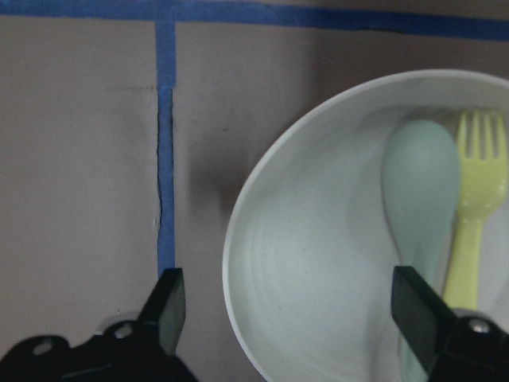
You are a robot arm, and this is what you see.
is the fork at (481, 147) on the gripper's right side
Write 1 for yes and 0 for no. 1
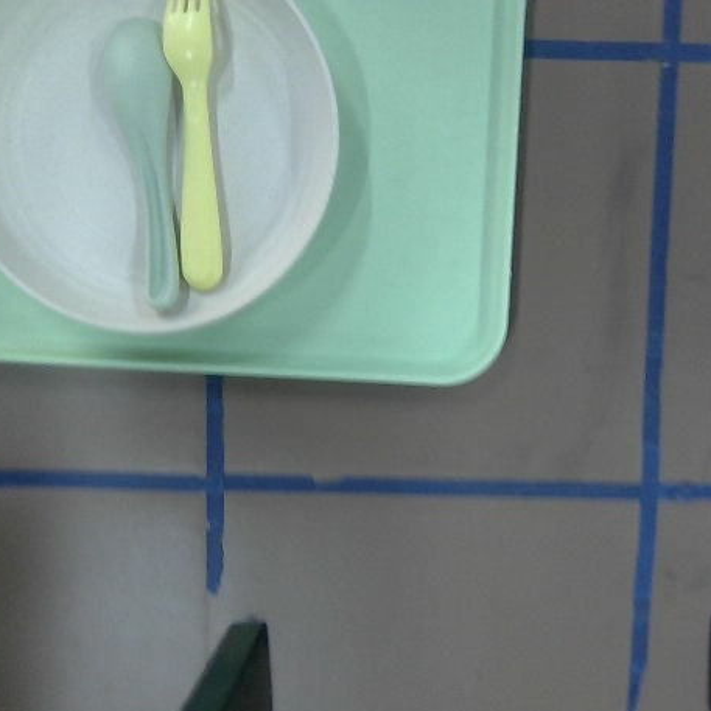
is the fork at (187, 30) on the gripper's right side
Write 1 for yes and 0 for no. 0
